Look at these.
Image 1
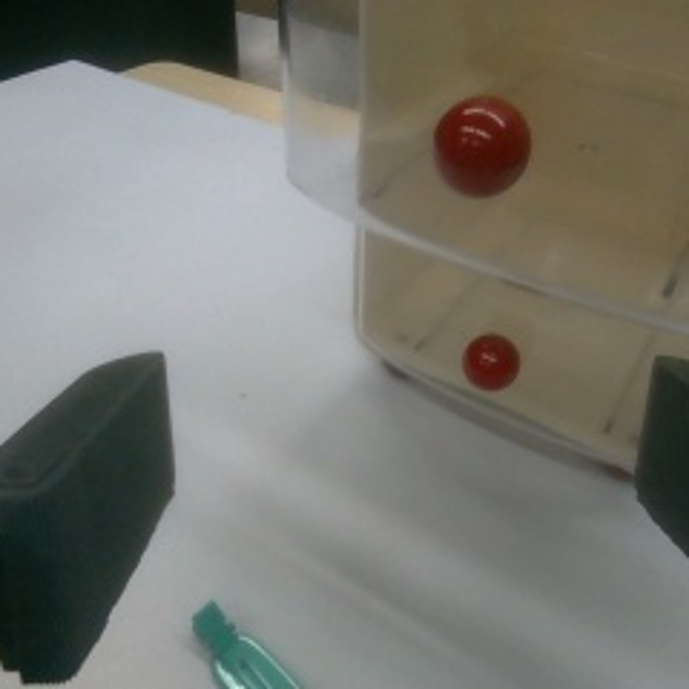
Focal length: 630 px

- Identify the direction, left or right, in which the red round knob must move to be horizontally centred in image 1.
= left
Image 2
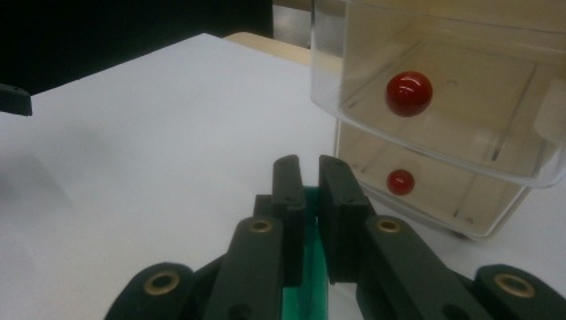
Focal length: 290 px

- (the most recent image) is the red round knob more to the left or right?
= right
